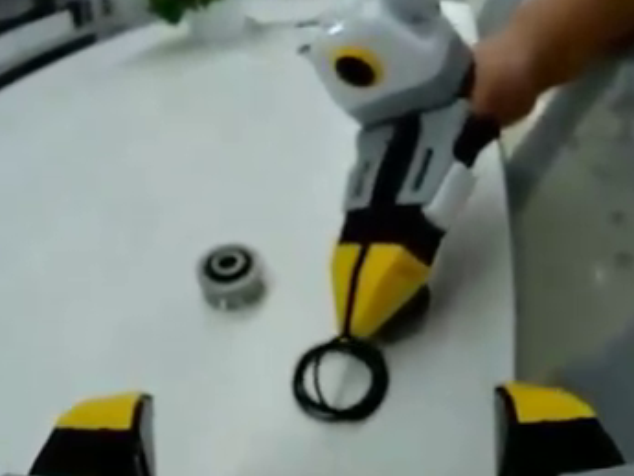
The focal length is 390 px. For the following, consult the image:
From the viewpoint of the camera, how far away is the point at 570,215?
25.7 centimetres

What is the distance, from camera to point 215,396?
7.41 inches

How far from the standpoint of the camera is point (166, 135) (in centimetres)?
42.7

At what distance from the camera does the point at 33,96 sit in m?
0.646

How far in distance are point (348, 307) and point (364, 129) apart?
12.3cm

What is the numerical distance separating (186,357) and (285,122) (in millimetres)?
306

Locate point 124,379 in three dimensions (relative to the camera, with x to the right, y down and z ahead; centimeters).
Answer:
(-10.8, 8.1, 19.2)

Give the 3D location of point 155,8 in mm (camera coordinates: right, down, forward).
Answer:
(-365, -510, 712)

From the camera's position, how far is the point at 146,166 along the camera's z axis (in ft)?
1.218

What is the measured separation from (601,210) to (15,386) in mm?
408

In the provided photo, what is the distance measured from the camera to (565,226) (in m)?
0.260

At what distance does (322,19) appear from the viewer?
0.944m

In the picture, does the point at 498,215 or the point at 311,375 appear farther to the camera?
the point at 498,215

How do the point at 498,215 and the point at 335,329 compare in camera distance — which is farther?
the point at 498,215

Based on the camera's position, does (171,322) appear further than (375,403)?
Yes

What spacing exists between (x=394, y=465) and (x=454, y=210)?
0.128 meters

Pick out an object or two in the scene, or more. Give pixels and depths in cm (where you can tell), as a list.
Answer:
- rings (342, 379)
- wheel (230, 276): 22.8 cm

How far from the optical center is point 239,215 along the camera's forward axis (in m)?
0.303
